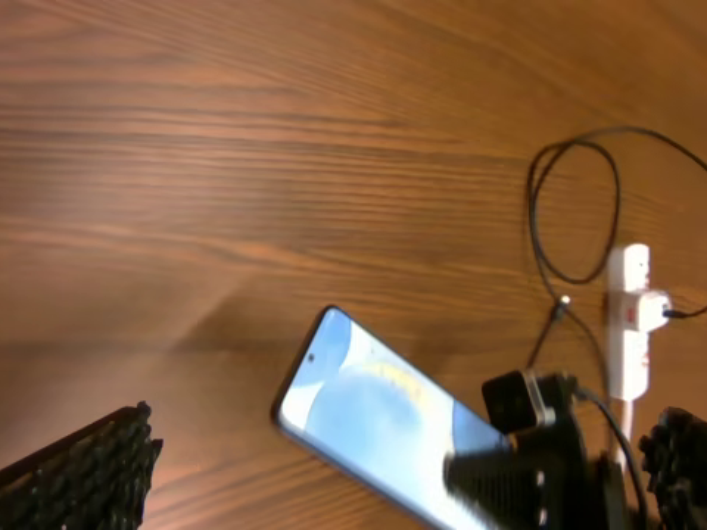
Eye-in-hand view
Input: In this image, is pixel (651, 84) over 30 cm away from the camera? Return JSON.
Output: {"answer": true}
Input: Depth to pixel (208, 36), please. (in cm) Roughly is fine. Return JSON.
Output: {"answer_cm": 34}
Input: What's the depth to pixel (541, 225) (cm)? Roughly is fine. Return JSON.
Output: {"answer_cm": 53}
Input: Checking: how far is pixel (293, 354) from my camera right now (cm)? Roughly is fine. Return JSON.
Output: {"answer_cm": 39}
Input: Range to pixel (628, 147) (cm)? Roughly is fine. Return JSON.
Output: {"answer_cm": 60}
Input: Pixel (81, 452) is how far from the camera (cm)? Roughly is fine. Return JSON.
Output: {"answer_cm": 8}
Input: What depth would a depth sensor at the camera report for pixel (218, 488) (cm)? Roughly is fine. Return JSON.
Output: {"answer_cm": 36}
